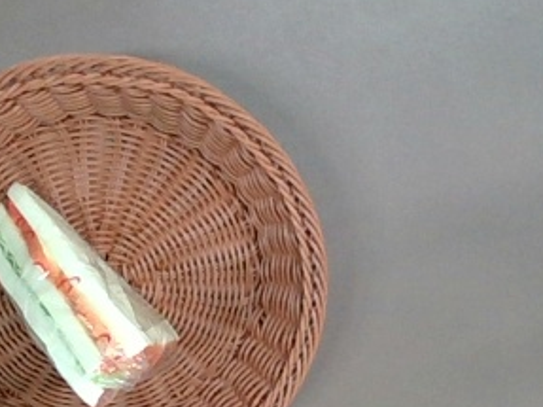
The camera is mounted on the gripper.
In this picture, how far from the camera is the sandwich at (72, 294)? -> ~42 cm.
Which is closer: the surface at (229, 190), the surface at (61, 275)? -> The surface at (61, 275).
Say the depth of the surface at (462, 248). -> ~55 cm.
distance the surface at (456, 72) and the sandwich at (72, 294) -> ~30 cm.
